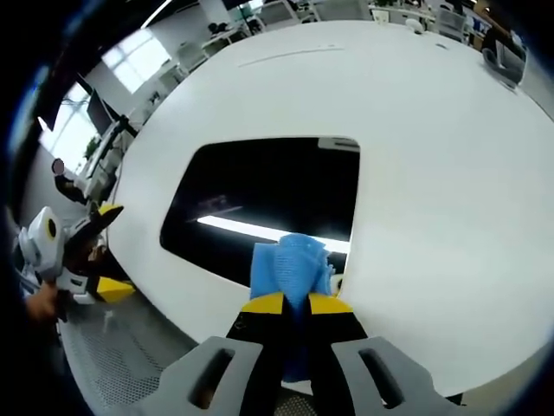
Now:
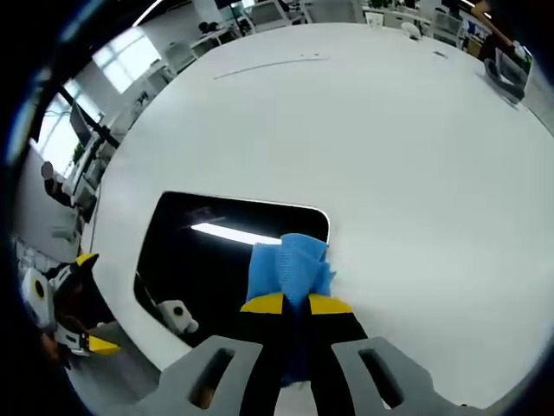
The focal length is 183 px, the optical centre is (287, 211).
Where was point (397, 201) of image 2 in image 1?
[404, 137]
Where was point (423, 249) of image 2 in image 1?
[432, 170]
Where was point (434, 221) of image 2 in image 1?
[436, 152]
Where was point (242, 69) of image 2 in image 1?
[260, 60]
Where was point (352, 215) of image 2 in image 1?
[370, 145]
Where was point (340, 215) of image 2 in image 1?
[361, 145]
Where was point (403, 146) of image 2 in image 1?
[404, 105]
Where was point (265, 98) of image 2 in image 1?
[287, 77]
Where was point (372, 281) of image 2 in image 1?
[395, 191]
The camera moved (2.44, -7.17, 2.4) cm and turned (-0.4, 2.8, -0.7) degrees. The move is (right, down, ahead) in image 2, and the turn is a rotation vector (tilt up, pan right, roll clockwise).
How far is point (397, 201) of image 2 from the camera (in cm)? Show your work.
Match in image 1: (404, 137)
Lens distortion: too large to triangulate
Depth ≈ 14.1 cm
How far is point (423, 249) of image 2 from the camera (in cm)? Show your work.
Match in image 1: (432, 170)
Lens distortion: too large to triangulate
Depth ≈ 11.9 cm
